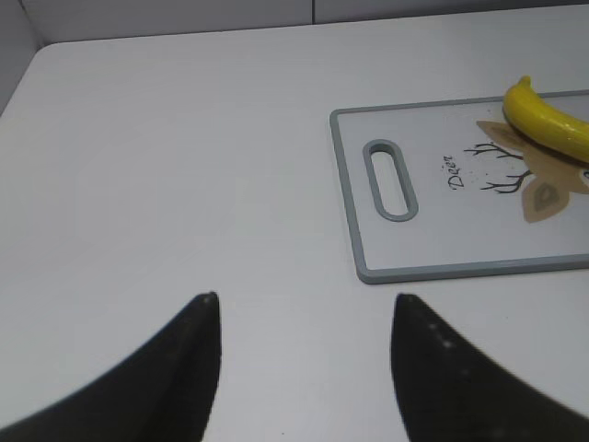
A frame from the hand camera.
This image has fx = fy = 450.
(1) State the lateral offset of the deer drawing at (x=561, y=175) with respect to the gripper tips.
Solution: Roughly 0.253 meters to the right.
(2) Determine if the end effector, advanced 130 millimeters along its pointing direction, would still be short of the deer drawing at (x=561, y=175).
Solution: Yes.
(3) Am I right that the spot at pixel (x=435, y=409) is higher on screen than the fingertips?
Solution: No.
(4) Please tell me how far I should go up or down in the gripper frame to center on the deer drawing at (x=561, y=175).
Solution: The gripper should go 0.054 meters down.
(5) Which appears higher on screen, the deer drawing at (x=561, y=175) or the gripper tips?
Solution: The deer drawing at (x=561, y=175) is higher in the photo.
